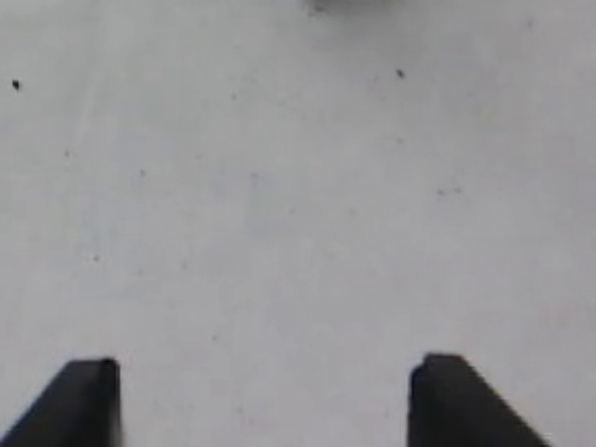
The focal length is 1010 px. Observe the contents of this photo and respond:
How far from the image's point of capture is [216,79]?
30.5 centimetres

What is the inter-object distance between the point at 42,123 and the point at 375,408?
0.154 meters

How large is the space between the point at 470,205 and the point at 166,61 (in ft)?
0.372

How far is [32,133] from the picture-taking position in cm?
34.5

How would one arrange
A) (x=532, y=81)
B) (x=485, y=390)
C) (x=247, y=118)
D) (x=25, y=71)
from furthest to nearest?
1. (x=25, y=71)
2. (x=247, y=118)
3. (x=532, y=81)
4. (x=485, y=390)

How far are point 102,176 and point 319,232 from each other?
0.275ft

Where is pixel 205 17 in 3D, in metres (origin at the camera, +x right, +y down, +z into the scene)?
(-0.029, -0.064, 0.310)

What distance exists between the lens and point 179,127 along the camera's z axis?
1.020 feet

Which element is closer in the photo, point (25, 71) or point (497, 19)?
point (497, 19)

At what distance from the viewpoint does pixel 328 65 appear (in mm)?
285

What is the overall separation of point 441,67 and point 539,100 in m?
0.028

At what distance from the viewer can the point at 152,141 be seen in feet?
1.036

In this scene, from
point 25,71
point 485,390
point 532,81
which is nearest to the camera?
point 485,390

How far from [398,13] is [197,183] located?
7.9 centimetres

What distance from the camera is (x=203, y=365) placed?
11.66 inches

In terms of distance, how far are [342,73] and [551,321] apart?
0.088m

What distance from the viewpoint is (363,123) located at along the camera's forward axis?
27.7cm

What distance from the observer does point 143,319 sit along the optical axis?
0.310 m

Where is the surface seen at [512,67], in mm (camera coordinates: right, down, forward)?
(54, -40, 256)

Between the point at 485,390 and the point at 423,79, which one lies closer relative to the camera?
the point at 485,390

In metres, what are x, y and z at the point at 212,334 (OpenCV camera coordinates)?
(-0.025, 0.032, 0.296)

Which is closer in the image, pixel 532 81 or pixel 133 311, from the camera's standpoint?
pixel 532 81

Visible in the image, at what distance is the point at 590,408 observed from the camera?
0.238 m
